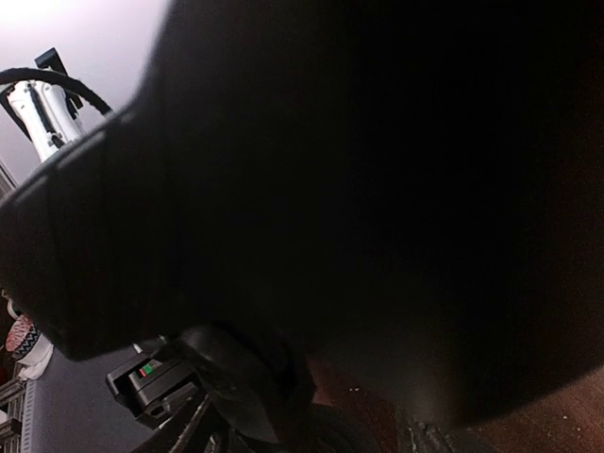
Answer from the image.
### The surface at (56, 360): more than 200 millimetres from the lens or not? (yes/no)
yes

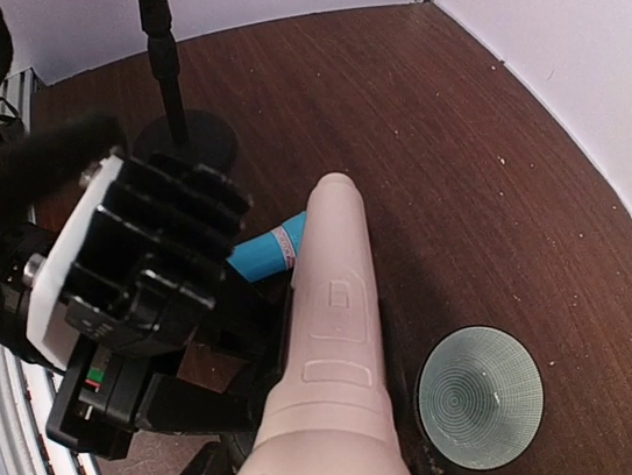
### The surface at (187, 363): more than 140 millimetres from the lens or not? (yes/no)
yes

